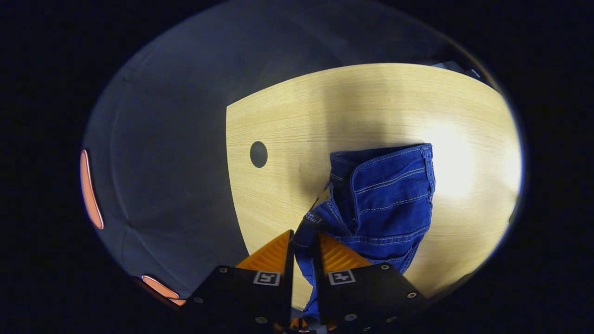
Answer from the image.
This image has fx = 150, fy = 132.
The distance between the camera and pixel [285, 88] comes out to 8.9 inches.
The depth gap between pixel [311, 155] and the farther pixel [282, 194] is 2.0 inches.
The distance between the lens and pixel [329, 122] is 7.7 inches.
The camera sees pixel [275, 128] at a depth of 10.0 inches.
